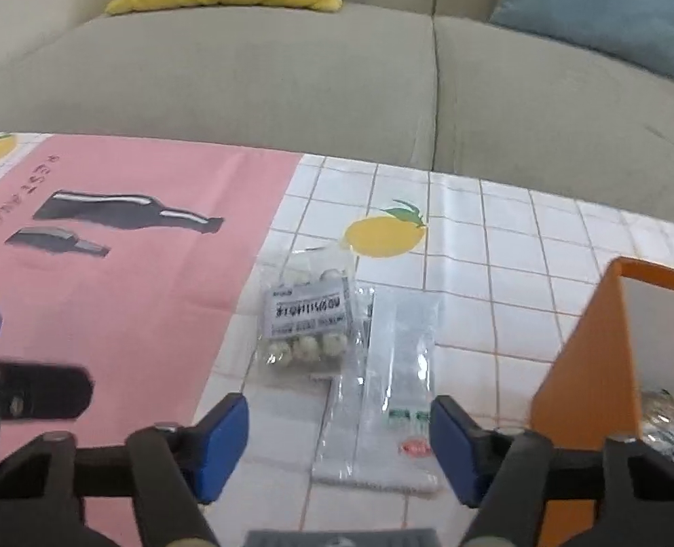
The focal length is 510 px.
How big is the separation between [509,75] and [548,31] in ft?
1.004

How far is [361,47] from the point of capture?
0.690 meters

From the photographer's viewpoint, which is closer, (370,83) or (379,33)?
(370,83)

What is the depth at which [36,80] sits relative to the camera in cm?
62.1

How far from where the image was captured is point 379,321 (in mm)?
330

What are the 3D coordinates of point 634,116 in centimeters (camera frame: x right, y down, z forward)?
(42.3, -22.7, 61.1)

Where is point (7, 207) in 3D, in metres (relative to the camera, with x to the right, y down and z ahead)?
(-0.307, -0.063, 0.398)

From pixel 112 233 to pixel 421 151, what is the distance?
326 mm

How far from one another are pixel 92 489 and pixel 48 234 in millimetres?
362

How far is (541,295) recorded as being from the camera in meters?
0.360

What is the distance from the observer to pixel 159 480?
0.240 feet

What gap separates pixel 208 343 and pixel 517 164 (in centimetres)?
37.6

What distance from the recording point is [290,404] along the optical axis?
28.0 cm

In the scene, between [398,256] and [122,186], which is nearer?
[398,256]

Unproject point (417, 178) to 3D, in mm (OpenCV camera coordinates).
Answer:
(74, -89, 462)

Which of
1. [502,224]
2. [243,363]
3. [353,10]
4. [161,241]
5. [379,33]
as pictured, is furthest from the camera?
[353,10]

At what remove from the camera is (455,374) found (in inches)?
11.93

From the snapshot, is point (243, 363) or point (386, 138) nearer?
point (243, 363)

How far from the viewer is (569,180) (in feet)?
1.622

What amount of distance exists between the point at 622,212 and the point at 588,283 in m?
0.140

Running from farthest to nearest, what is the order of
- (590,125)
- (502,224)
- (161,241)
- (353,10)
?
(353,10)
(590,125)
(502,224)
(161,241)

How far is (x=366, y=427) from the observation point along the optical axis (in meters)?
0.272

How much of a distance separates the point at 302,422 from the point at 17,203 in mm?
342
